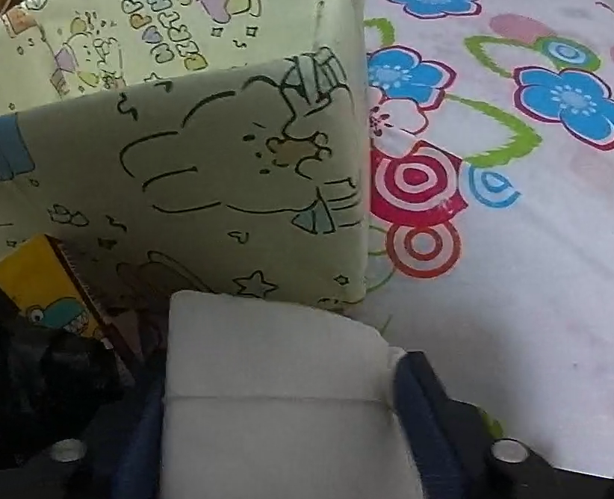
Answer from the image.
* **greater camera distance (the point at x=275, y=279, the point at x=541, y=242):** the point at x=541, y=242
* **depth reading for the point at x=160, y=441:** 9.0 cm
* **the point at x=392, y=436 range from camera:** 10.5 cm
